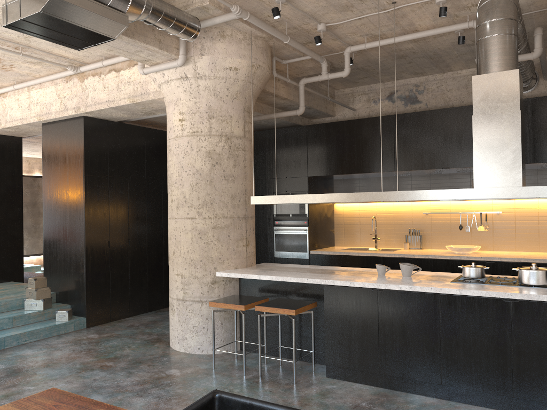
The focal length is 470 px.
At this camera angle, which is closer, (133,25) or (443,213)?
(133,25)

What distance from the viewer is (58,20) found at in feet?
11.4

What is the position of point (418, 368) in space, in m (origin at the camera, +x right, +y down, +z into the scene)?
(1.26, 1.42, 4.11)

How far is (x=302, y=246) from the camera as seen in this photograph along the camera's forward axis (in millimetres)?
7842

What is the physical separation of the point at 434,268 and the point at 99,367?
4.53 m

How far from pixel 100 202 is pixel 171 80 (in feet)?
8.04

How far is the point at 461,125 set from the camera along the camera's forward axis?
6523mm

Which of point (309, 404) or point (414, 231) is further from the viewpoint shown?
point (414, 231)

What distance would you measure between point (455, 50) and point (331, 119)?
2639 mm

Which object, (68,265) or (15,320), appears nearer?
(15,320)

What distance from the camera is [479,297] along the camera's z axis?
3854 millimetres

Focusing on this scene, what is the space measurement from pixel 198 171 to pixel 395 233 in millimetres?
4016

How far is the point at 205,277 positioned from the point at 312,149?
3.23m

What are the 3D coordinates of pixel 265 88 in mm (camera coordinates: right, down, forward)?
(-109, -1629, 6642)

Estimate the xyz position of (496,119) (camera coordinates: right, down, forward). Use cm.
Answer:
(191, -73, 405)

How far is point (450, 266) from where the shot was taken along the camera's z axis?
6.60 metres

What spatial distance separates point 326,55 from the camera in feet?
21.5

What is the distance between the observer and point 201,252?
5.42 meters

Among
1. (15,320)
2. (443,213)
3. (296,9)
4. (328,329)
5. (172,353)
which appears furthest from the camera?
(443,213)

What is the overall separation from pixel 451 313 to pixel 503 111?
1.77 meters

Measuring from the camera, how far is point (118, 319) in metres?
7.19

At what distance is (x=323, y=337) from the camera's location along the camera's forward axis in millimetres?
4964

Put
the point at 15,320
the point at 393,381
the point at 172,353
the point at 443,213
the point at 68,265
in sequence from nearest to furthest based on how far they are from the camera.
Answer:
the point at 393,381 → the point at 172,353 → the point at 15,320 → the point at 68,265 → the point at 443,213
